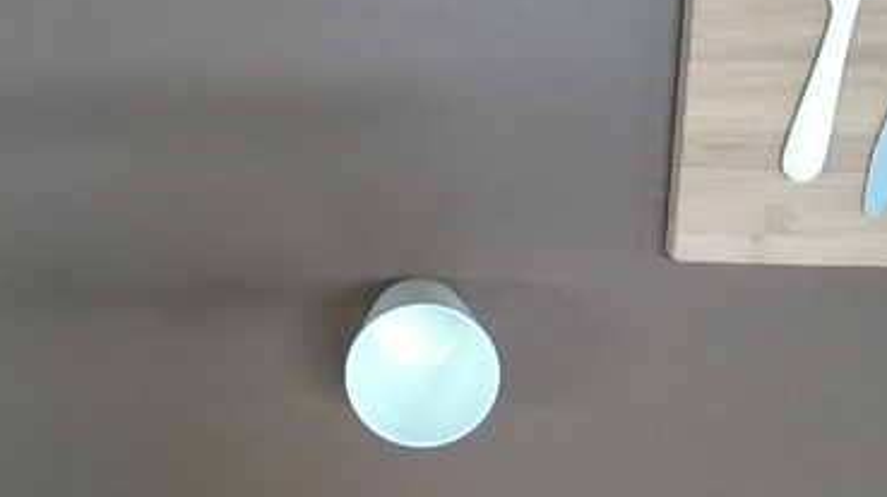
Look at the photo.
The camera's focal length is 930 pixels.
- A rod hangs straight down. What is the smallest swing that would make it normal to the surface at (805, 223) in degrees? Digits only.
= 1
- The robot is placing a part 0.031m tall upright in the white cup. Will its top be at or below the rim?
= yes
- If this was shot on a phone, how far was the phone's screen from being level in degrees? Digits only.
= 14
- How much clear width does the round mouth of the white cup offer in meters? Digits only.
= 0.069
